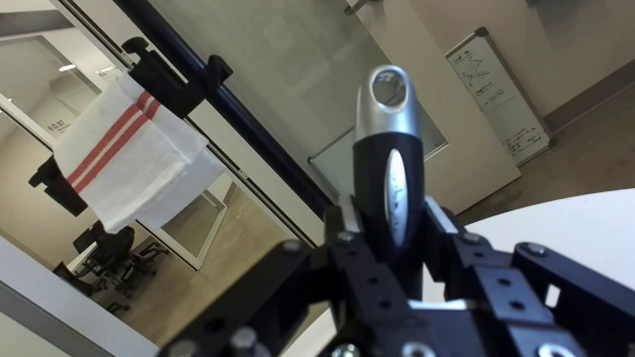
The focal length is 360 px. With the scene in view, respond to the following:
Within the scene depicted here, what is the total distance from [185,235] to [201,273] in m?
0.893

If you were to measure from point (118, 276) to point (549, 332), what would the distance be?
4784mm

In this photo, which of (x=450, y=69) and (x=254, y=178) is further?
(x=254, y=178)

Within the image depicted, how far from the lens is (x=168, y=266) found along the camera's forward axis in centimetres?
438.0

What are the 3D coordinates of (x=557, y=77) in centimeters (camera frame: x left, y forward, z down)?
(-105.3, 159.7, -44.4)

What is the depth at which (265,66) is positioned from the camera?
157.0 centimetres

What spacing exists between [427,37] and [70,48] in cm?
298.8

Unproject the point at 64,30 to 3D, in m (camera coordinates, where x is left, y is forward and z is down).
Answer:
(2.087, 3.020, -1.227)

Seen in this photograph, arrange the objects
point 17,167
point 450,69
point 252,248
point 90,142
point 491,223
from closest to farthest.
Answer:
point 90,142
point 491,223
point 450,69
point 252,248
point 17,167

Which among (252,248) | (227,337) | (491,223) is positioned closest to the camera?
(227,337)

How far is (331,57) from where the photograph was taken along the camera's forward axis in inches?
60.07

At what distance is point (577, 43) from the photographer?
1.522 meters

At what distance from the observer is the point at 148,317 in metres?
3.473

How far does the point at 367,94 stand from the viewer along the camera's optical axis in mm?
147

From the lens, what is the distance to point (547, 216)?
44.7cm

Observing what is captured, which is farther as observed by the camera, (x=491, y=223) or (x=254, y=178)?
(x=254, y=178)

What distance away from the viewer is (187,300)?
3.116 m

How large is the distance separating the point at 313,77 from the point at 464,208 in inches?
36.73

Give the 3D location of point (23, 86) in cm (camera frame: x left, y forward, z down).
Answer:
(221.9, 276.2, -70.1)

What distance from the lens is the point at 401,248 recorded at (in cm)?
14.1

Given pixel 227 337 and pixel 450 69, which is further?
pixel 450 69

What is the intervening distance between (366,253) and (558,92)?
1892 millimetres

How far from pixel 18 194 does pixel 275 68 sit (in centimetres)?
340.6
